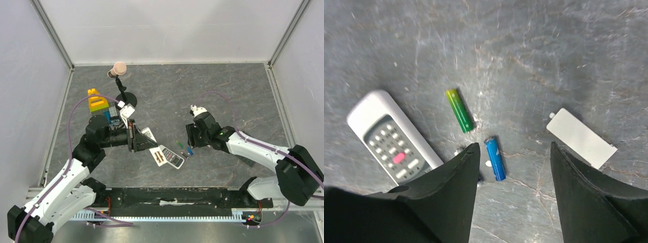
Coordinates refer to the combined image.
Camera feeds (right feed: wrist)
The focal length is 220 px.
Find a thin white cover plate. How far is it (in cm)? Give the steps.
Position in the image: (581, 138)
Edge pixels: (550, 116), (607, 160)
Size in the image = sqrt((607 - 550)**2 + (160 - 116)**2) = 72 px
True size ~ 6.4 cm
Depth = focal length * true size / size in the image = 220 * 6.4 / 72 = 19.6 cm
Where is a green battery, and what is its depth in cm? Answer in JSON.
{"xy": [459, 109], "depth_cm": 20.5}
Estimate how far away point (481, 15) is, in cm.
19.3
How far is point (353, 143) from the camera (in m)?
0.246
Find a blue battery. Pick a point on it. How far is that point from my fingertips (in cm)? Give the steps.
Where the fingertips would meet: pixel (514, 147), depth ~ 14.9 cm
Blue battery: pixel (494, 158), depth ~ 20.8 cm
Ahead = object depth - fingertip depth = 20.8 - 14.9 = 5.9 cm
Right of the fingertips ~ -1.9 cm
Down from the fingertips ~ 1.8 cm
Straight-line distance = sqrt(ahead**2 + right**2 + down**2) = sqrt(5.9**2 + (-1.9)**2 + 1.8**2) = 6.5 cm
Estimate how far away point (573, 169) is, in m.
0.095
